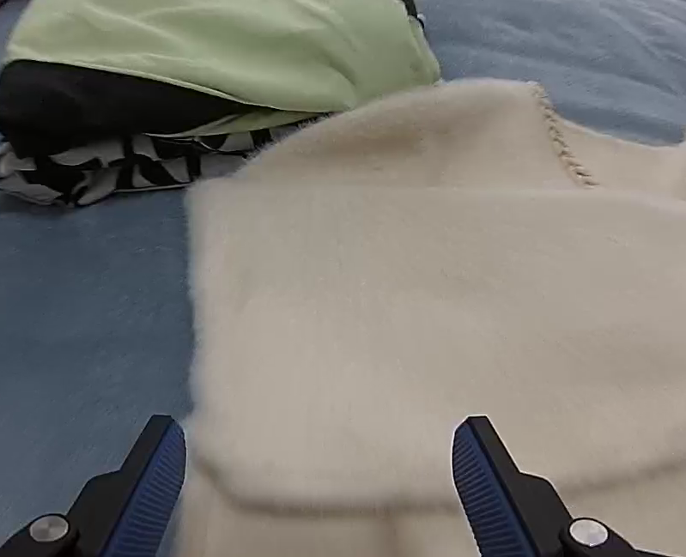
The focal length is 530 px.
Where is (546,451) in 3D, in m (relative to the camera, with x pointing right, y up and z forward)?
(0.082, -0.068, 0.194)

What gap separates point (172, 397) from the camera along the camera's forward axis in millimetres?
216

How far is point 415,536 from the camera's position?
6.71 inches

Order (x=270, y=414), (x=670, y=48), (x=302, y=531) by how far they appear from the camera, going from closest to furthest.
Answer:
(x=302, y=531)
(x=270, y=414)
(x=670, y=48)

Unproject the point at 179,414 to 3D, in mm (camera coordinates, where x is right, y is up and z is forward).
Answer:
(-68, -57, 210)

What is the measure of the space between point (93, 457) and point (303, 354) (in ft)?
0.325

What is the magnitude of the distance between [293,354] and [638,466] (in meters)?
0.156

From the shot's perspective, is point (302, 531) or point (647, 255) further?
point (647, 255)

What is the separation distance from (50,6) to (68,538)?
13.88 inches

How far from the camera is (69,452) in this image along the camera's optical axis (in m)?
0.193

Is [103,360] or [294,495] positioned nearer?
[294,495]

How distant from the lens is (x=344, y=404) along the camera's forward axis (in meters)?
0.203

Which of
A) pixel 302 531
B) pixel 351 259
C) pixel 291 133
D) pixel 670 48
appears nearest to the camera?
pixel 302 531

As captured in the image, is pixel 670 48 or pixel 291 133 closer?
pixel 291 133

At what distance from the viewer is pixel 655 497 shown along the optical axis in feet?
0.591

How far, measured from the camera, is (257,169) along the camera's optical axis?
0.935 feet

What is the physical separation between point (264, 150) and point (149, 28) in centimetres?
11.1

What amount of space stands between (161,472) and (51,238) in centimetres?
24.2

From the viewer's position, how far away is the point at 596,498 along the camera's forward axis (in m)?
0.181

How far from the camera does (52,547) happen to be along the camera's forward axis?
0.063 m

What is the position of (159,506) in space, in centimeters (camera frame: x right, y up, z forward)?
(-3.5, -4.4, 9.1)

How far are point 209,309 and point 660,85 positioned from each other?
48.2 cm

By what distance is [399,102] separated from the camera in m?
0.282
